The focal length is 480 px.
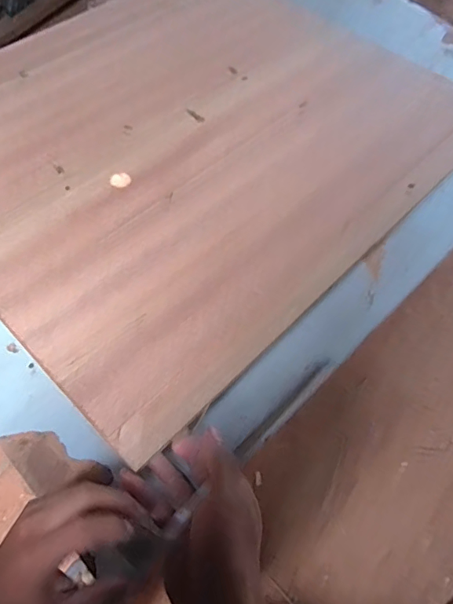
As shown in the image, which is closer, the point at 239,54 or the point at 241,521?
the point at 241,521

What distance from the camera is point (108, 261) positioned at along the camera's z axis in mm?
531

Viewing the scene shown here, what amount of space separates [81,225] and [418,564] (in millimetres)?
1260

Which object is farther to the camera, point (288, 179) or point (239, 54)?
point (239, 54)

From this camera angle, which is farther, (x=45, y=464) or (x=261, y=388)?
(x=261, y=388)

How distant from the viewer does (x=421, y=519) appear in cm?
137.8

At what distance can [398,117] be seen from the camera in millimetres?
725

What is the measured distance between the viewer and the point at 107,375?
464 mm

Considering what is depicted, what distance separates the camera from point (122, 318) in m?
0.50

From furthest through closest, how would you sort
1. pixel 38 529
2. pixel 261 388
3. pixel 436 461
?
pixel 436 461
pixel 261 388
pixel 38 529

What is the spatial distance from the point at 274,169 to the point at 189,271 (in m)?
0.20

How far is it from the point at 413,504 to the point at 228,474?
121.2 centimetres

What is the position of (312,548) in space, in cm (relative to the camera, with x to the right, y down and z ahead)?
(21.7, 64.2, 130.6)

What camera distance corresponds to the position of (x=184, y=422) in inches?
17.92

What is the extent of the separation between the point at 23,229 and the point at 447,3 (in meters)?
2.37

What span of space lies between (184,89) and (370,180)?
300 mm

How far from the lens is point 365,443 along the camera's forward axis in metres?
1.48

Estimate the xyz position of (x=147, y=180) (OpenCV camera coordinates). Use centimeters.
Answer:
(-10.2, -15.6, 60.6)

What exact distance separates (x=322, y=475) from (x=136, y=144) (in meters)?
1.11

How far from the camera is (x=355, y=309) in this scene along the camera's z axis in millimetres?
694

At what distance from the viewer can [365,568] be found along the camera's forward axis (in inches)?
51.16

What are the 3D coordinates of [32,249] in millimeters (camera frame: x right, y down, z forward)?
(-223, -61, 531)

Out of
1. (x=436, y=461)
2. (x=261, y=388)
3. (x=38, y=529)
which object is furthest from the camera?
(x=436, y=461)
